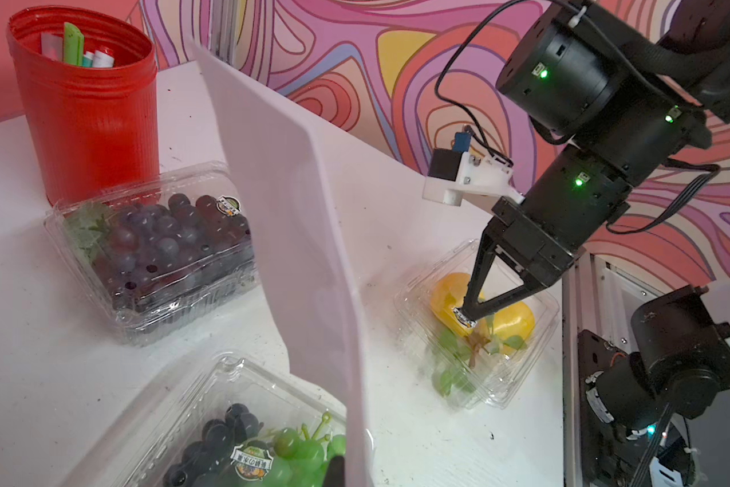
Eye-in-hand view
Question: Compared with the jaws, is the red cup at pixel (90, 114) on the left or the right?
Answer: left

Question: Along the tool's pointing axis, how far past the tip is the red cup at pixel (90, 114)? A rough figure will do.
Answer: 28cm

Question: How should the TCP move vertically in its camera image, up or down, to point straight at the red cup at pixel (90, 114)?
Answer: up

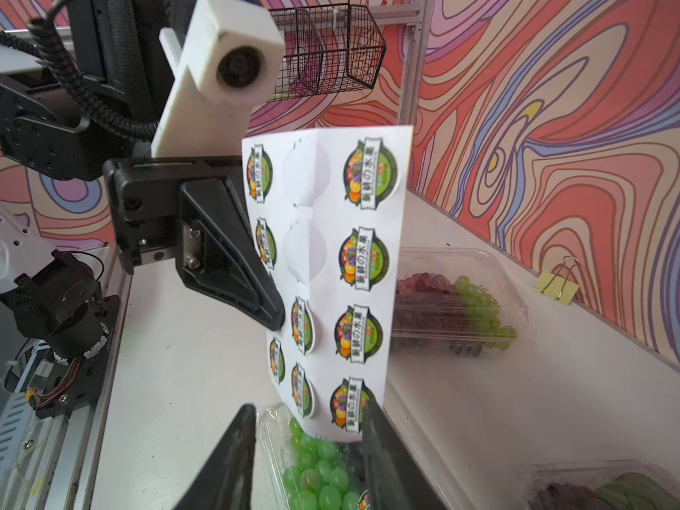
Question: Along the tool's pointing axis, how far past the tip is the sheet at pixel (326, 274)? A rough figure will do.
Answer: 3cm

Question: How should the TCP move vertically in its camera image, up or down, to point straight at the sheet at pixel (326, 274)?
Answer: up

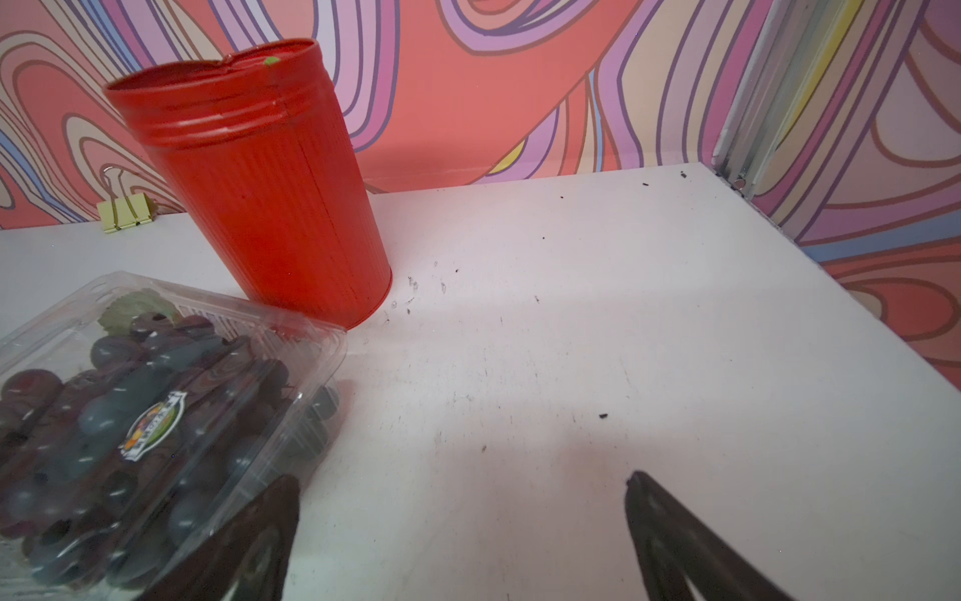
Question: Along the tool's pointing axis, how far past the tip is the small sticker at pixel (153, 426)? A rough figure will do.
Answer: 3cm

